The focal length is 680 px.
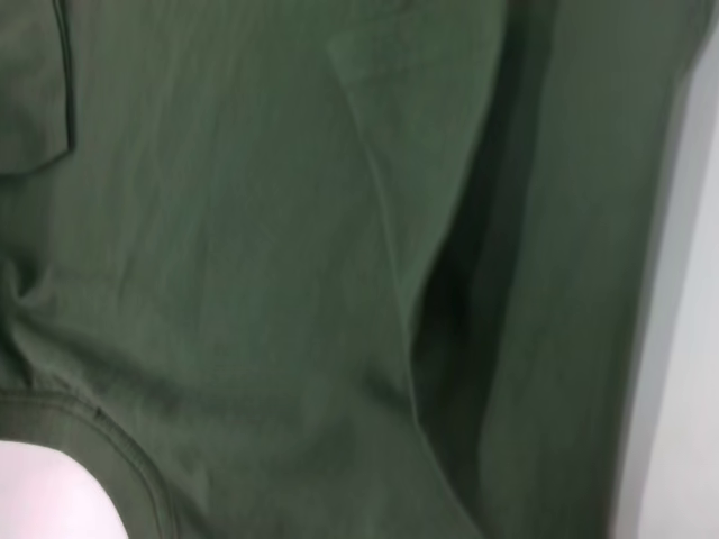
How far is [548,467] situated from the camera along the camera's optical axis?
0.699 feet

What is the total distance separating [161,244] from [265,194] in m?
0.07

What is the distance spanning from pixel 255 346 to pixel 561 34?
16.7 cm

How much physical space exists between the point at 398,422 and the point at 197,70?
202mm

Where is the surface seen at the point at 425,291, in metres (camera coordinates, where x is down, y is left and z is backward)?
(0.007, -0.021, -0.238)

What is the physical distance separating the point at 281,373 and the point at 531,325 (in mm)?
107

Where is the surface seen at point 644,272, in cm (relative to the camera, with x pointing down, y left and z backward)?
(0.0, -8.3, -20.4)

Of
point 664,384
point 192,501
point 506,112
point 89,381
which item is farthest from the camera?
point 89,381

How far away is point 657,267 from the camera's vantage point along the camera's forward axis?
20.2 centimetres

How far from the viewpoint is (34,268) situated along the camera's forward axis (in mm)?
391

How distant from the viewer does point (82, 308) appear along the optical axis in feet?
1.18

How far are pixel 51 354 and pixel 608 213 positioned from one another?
29.5 cm

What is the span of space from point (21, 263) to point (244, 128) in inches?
7.12

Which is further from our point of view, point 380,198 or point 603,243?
point 380,198

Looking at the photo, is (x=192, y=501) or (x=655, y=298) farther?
(x=192, y=501)

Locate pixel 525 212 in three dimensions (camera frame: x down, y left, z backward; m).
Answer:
(-0.019, -0.052, -0.223)

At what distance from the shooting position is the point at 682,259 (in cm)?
19.8

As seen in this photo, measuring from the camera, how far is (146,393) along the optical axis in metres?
0.32

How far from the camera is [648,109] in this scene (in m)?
0.20

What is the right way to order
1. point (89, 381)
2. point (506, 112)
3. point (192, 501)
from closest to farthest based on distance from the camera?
point (506, 112) < point (192, 501) < point (89, 381)

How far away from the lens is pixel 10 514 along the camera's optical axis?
37.4cm

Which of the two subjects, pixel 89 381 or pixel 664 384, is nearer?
pixel 664 384

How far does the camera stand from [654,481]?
0.20 meters
